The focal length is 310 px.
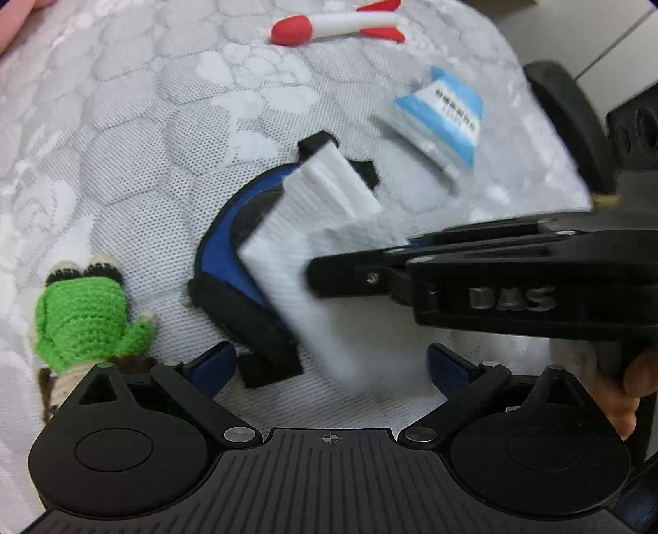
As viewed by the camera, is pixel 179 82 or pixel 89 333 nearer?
pixel 89 333

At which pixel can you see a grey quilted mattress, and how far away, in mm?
(136,136), 182 mm

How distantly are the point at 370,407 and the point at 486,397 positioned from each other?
11.8 cm

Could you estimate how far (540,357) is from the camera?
0.23 meters

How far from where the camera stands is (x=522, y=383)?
0.08 meters

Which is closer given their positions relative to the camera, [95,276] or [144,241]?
[95,276]

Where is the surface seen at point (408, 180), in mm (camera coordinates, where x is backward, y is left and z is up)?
(-235, -63, 74)

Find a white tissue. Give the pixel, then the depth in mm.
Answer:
[304,251], 147 mm

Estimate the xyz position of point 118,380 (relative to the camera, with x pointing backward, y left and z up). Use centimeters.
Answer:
(-7.3, 6.3, -3.2)

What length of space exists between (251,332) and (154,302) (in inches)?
2.54

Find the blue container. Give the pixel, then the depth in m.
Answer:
[224, 242], 0.165 m

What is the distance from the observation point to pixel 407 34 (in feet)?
1.03

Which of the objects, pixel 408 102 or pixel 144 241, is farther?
pixel 408 102

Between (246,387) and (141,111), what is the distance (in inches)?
8.67

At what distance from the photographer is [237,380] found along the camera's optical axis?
0.16 m

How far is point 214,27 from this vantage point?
0.23m

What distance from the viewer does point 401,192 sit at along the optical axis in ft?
0.76

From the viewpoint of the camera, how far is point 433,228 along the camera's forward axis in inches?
9.04

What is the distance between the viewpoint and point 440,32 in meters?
0.34

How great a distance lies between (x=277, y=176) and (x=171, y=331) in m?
0.11
